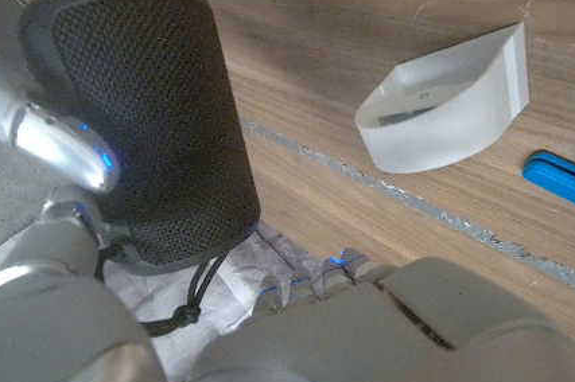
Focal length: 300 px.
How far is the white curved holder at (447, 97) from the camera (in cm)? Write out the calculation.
Actual size ≈ 9.9 cm
Edge pixels: (361, 136), (526, 79)
Size in pixels = sqrt((526 - 361)^2 + (136 - 79)^2) = 175 px
Distance = focal length * actual size / size in pixels = 300 * 9.9 / 175 = 17.0 cm
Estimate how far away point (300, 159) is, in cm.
40.1
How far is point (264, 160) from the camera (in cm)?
47.1
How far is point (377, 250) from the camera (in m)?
0.43
